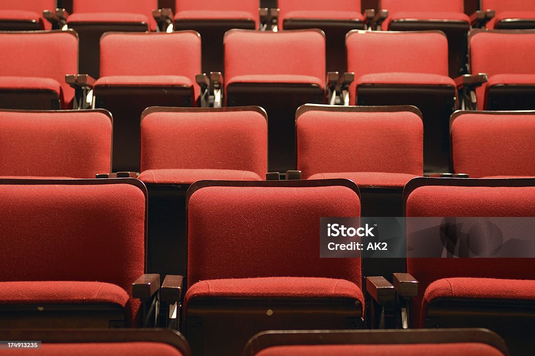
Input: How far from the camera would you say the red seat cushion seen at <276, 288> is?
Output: That's 211.2cm.
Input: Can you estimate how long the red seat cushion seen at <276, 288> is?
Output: Around 47.0cm, longest side.
